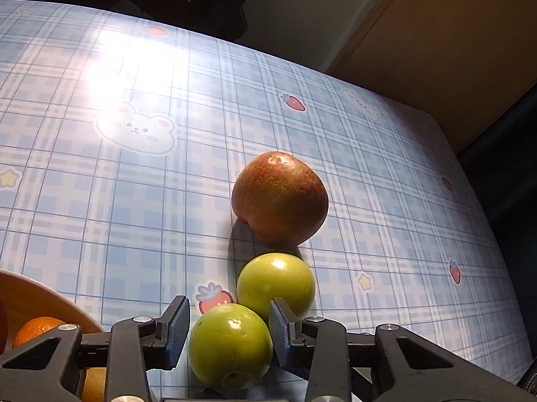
**Trimming the image upward from its lower edge, which of the green fruit at column 230, row 343 or the reddish-brown fruit at column 278, row 195 is the last to be trimmed off?**
the reddish-brown fruit

**Suppose the photo is turned upside down. Does the reddish-brown fruit at column 278, row 195 end up nearer the top than the green fruit at column 230, row 343?**
no

